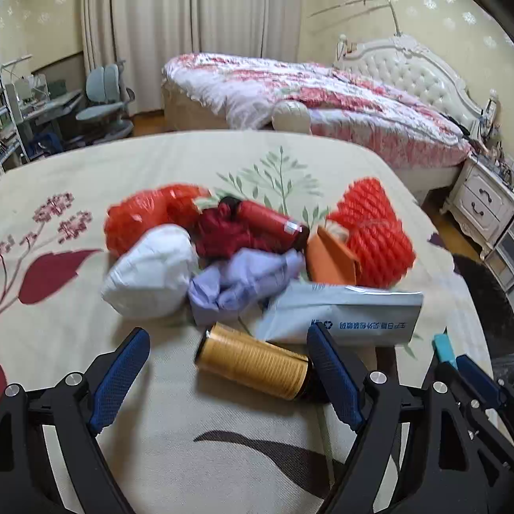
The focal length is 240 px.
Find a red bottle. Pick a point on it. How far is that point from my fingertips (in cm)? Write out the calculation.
Where the fingertips would meet: at (225, 329), depth ≈ 13.1 cm
Red bottle: at (262, 220), depth ≈ 16.2 cm
Forward = object depth - fingertip depth = 16.2 - 13.1 = 3.1 cm
Right of the fingertips ≈ 2.5 cm
Down from the fingertips ≈ -6.6 cm
Total distance = √(forward² + right² + down²) = √(3.1² + 2.5² + (-6.6)²) = 7.7 cm
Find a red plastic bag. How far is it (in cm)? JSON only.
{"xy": [148, 209], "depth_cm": 13.9}
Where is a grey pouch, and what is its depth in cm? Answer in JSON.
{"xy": [359, 316], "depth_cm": 10.8}
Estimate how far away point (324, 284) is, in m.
0.13
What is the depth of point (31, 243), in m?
0.18
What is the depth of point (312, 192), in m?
0.22
